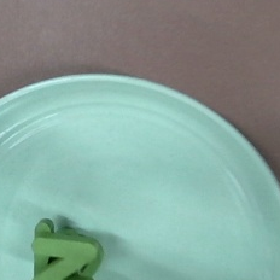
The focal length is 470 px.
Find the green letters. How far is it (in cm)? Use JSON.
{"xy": [68, 262], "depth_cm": 24.1}
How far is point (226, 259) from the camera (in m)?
0.253
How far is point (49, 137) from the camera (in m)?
0.252
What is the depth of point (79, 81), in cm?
22.5
